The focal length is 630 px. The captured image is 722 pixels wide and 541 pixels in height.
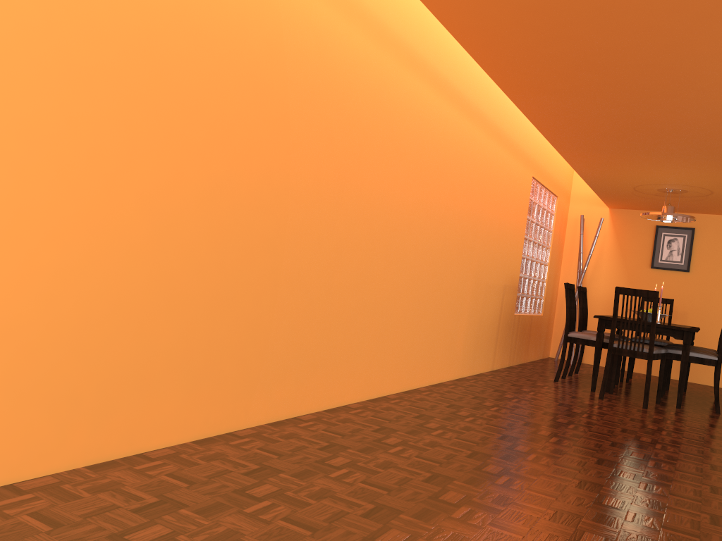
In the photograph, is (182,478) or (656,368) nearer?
(182,478)

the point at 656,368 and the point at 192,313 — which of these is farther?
the point at 656,368

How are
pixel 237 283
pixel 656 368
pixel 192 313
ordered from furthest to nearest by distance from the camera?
pixel 656 368 > pixel 237 283 > pixel 192 313

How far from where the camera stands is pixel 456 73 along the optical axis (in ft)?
12.5

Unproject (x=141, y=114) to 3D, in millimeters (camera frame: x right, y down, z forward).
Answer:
(-644, -458, 1832)

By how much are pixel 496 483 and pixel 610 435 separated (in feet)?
4.35

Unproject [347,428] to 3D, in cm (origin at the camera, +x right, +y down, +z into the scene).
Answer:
(-5, 67, 263)

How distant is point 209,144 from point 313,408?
4.33 ft

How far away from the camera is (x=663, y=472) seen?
2605mm

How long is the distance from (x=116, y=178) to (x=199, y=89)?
0.44 metres

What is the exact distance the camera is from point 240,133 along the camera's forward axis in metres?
2.21

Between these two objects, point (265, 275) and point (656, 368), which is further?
point (656, 368)

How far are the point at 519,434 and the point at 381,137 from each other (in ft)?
5.19

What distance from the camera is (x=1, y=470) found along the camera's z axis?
1.58 meters

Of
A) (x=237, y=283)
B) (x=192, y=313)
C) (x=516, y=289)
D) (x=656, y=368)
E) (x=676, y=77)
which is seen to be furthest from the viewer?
(x=656, y=368)

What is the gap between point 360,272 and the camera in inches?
121

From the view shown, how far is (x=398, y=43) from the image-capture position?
3.14 metres

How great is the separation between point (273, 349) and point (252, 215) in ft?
1.84

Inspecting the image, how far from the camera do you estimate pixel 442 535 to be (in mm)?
1649

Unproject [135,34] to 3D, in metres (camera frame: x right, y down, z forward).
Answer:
(-0.64, -0.67, 1.78)

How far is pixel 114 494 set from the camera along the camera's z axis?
5.34 ft

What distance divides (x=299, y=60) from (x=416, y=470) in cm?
161

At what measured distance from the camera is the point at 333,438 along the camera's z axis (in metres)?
2.45
